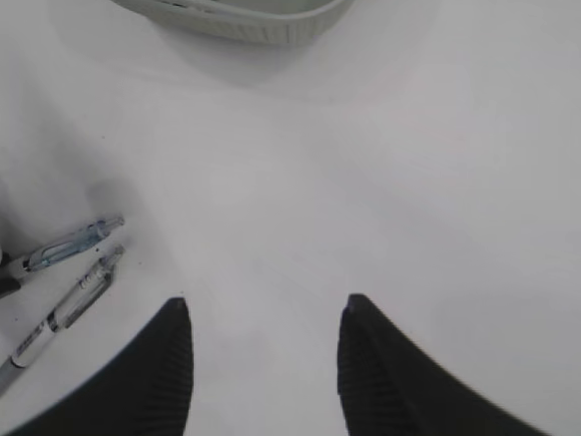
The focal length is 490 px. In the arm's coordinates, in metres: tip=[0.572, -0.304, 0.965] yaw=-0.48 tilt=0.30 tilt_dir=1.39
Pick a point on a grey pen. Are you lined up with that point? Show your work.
Grey pen: at (95, 283)
Spot straight below the gripper: (283, 209)
Error right in the picture ≈ -0.113 m
Error up in the picture ≈ -0.045 m
Picture right, in the arm's axes = (cos(yaw), sin(yaw)) = (cos(-0.48), sin(-0.48)) = (0.887, -0.462)
Picture up, in the arm's axes = (-sin(yaw), cos(yaw)) = (0.462, 0.887)
Move = error right · picture right + error up · picture up = -0.113 · (0.887, -0.462) + (-0.045) · (0.462, 0.887) = (-0.121, 0.012) m
Goal = tip + move = (0.572, -0.304) + (-0.121, 0.012) = (0.451, -0.292) m
Length of the move = √((-0.121)² + 0.012²) = 0.122 m
Lined up (within 0.02 m)? 0.122 ≥ 0.02, so no
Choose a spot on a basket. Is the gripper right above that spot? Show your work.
Basket: at (281, 16)
Spot straight below the gripper: (283, 209)
Error right in the picture ≈ 0.002 m
Error up in the picture ≈ 0.091 m
Picture right, in the arm's axes = (cos(yaw), sin(yaw)) = (cos(-0.48), sin(-0.48)) = (0.887, -0.462)
Picture up, in the arm's axes = (-sin(yaw), cos(yaw)) = (0.462, 0.887)
Move = error right · picture right + error up · picture up = 0.002 · (0.887, -0.462) + 0.091 · (0.462, 0.887) = (0.044, 0.080) m
Goal = tip + move = (0.572, -0.304) + (0.044, 0.080) = (0.616, -0.224) m
Length of the move = √(0.044² + 0.080²) = 0.091 m
Lined up (within 0.02 m)? 0.091 ≥ 0.02, so no
